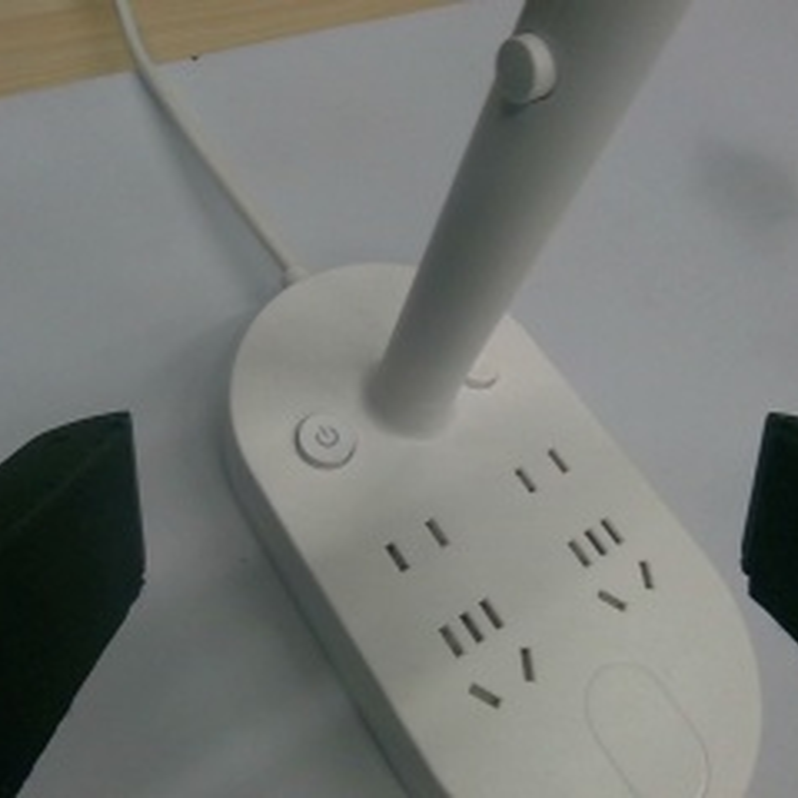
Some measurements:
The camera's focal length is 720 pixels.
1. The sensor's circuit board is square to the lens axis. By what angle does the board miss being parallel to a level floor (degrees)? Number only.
32
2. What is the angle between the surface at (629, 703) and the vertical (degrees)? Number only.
88
